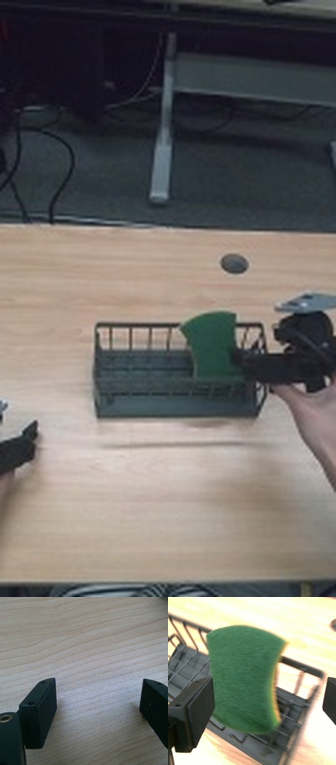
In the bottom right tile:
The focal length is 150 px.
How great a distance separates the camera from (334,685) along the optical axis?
89 millimetres

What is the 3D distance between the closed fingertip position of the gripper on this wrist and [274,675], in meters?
0.026

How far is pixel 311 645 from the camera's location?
28.3cm

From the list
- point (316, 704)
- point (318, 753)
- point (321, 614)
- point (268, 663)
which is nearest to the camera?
point (268, 663)

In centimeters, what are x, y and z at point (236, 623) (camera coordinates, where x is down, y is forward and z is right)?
(-12.4, 33.0, -3.2)

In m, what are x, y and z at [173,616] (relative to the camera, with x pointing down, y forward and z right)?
(-0.085, 0.203, -0.103)

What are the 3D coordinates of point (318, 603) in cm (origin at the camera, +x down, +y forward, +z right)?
(-17.8, 34.3, 15.2)

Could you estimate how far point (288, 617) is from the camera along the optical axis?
12.87 inches

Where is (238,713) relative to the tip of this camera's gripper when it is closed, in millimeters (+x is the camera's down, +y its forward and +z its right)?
(23, 33, -25)

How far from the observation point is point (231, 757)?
0.200 meters

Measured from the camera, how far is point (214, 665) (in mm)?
148

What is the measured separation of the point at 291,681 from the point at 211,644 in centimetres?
15.1

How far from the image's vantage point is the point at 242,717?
0.144 metres

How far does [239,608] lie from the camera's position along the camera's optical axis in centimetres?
35.7

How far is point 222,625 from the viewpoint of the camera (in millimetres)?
331

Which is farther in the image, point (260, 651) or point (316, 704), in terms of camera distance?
point (316, 704)

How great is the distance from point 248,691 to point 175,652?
18.0 centimetres

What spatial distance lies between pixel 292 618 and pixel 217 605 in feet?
0.599

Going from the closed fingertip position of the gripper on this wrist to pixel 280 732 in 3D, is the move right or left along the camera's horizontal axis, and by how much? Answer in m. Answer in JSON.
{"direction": "right", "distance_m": 0.020}

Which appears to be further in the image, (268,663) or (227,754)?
(227,754)

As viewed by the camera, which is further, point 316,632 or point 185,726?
point 316,632

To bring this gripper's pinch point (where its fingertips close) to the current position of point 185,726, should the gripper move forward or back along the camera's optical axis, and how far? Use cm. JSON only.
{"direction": "back", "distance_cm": 4.4}

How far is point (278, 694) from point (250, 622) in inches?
7.45

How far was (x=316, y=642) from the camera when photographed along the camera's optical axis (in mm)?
285

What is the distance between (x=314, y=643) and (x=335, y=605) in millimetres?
129

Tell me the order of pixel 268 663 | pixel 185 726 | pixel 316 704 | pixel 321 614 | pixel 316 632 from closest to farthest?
pixel 185 726
pixel 268 663
pixel 316 704
pixel 316 632
pixel 321 614

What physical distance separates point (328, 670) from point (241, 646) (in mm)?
184
